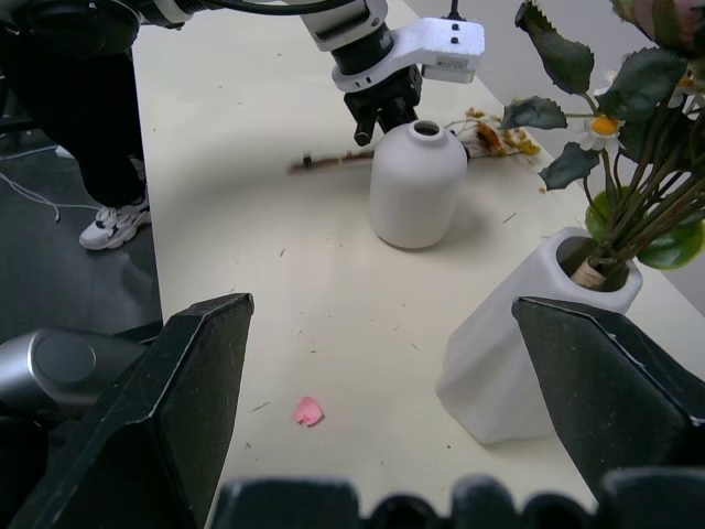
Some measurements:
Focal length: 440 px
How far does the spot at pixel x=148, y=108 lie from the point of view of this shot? 46.3 centimetres.
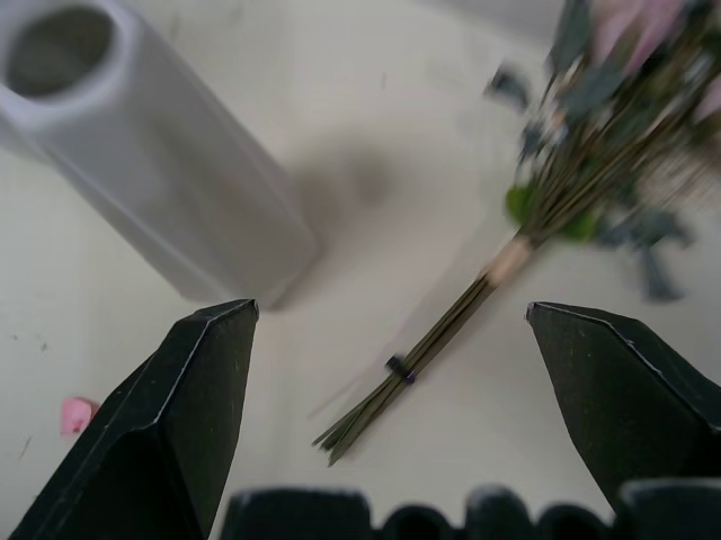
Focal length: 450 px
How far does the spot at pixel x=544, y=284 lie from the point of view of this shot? 23.2 centimetres.
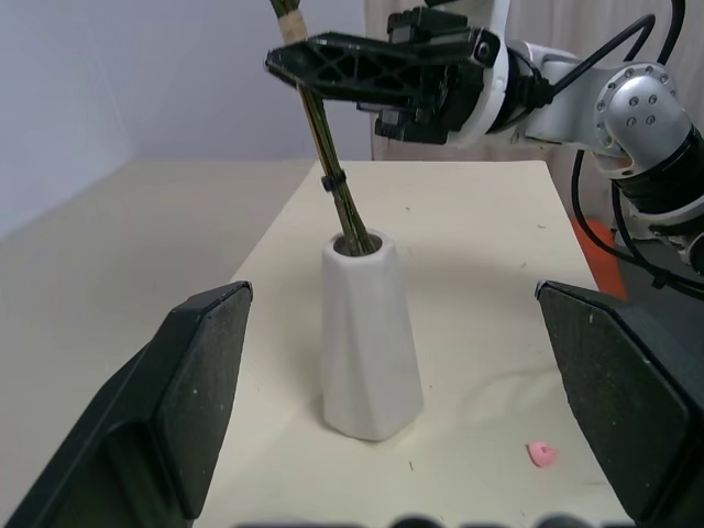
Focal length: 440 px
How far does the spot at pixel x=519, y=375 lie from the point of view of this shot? 33.7 centimetres.
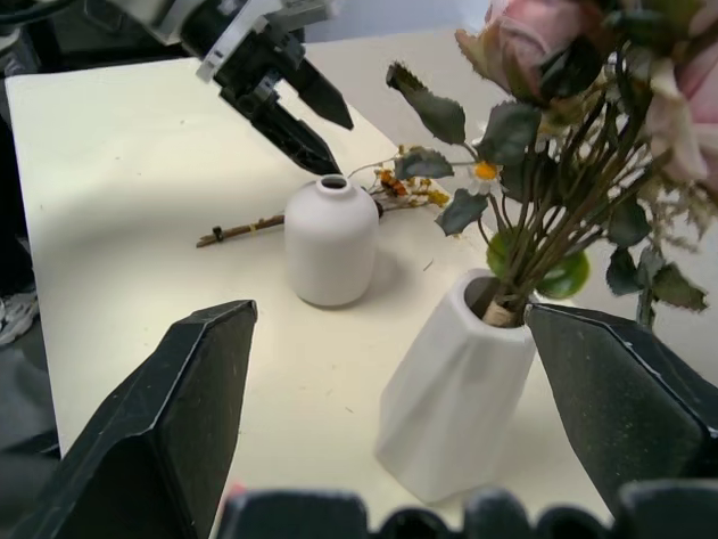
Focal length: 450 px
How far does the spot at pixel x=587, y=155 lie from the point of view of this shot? 15.6 centimetres.
